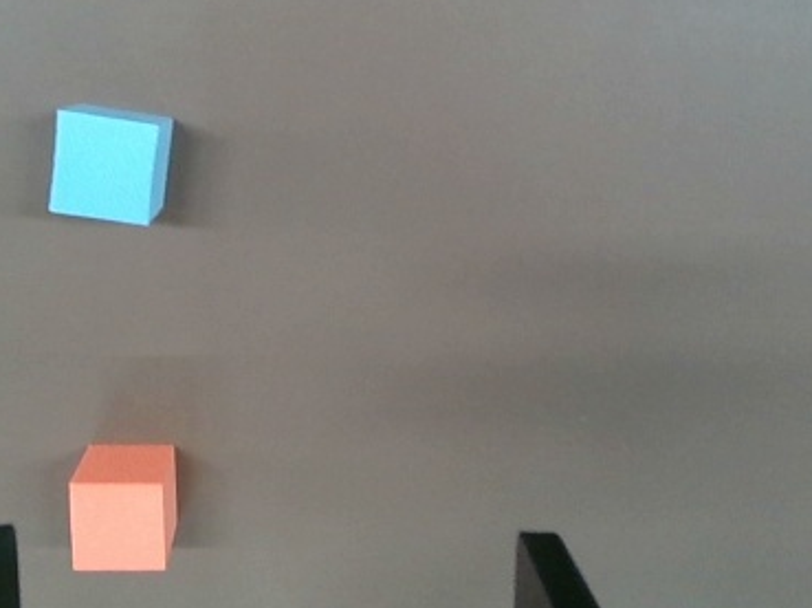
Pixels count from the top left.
Report the horizontal and vertical correction that brings the gripper in line with the blue block @ (113, 153).

Left 4.5 in, up 2.8 in.

how much distance between gripper fingers and the orange block @ (122, 490)

About 16.3 in.

What forward advance puts the fingertips level with the blue block @ (113, 153)?

About 13.7 in.

